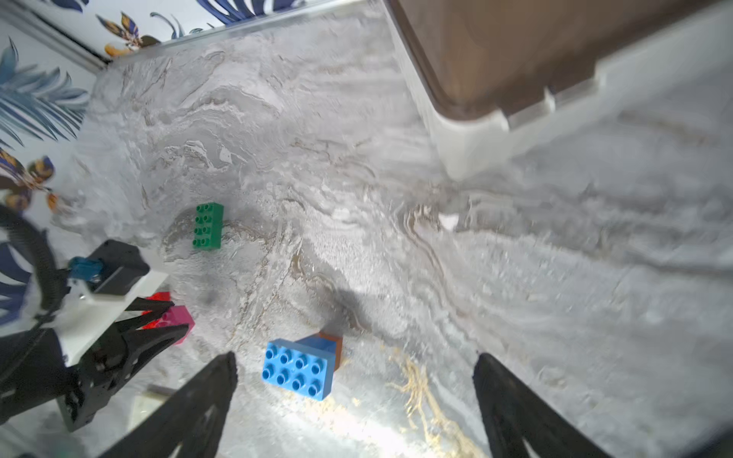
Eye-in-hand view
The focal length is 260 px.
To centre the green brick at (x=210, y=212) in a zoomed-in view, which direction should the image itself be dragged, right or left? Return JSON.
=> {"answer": "right"}
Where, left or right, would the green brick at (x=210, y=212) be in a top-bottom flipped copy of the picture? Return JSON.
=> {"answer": "left"}
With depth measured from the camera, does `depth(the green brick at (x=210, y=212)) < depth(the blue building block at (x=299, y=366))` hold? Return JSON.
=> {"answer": "no"}
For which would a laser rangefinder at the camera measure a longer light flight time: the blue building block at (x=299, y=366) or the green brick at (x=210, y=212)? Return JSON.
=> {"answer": "the green brick"}
